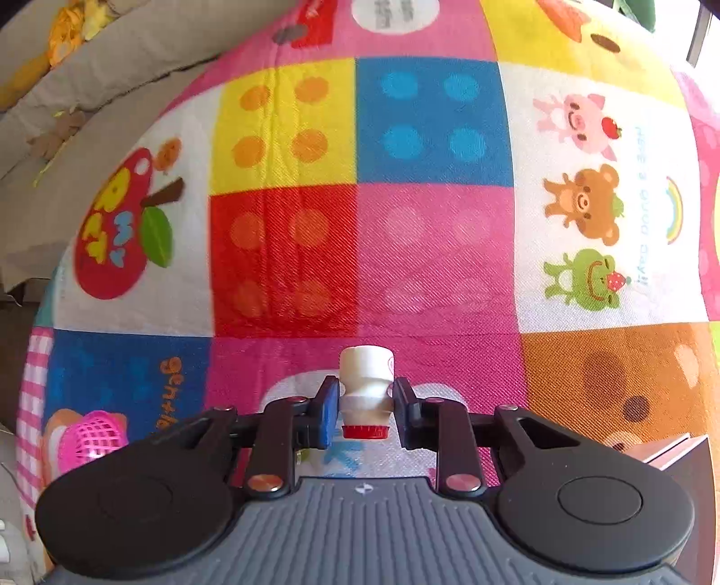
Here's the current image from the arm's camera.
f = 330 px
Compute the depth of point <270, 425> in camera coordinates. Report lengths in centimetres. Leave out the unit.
7.9
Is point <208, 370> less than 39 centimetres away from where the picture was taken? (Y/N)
Y
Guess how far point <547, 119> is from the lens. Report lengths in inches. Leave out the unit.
7.0
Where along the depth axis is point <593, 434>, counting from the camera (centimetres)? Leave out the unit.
16.0
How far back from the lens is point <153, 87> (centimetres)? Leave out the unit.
65.6
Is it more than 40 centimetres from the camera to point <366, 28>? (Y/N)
N
